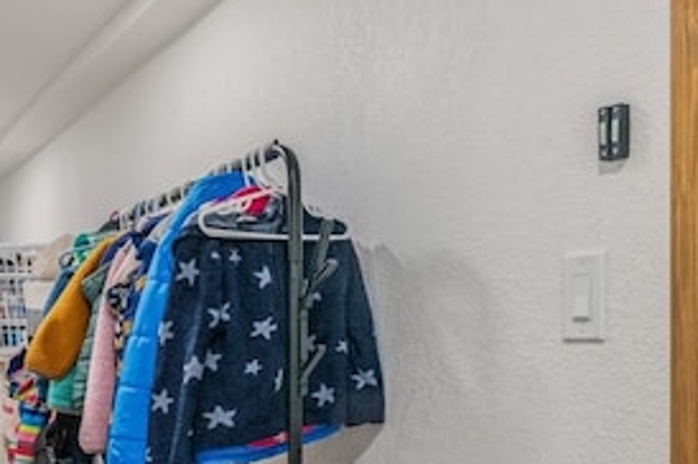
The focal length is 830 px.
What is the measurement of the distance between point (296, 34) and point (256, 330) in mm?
975

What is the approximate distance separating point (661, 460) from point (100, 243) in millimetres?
1499

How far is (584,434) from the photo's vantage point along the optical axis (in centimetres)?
124

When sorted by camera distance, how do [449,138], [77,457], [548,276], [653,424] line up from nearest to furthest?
[653,424] < [548,276] < [449,138] < [77,457]

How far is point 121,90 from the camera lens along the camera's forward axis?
3541 millimetres

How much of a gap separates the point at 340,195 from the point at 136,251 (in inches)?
19.1

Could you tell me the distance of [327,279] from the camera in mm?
1672

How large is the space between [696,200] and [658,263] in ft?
0.35

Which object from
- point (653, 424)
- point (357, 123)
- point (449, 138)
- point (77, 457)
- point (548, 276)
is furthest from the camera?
point (77, 457)

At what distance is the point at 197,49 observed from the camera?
2856 mm

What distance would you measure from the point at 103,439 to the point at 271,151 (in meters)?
0.64

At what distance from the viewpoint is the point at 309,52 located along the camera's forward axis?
7.15 feet

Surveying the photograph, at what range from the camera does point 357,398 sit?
1684mm

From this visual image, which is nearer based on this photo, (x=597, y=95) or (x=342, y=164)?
(x=597, y=95)

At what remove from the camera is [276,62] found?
2332 mm

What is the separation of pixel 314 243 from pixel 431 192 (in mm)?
252

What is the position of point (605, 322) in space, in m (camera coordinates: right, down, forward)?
(0.39, 0.14, 1.21)

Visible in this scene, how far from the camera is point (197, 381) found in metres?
1.45

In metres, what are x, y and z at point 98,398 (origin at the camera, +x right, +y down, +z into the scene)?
(-0.48, 0.33, 1.69)

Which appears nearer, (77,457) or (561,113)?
(561,113)

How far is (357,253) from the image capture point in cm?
189

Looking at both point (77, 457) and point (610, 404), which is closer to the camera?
point (610, 404)

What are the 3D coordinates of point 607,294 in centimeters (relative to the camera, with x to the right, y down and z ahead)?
(39, 9, 121)
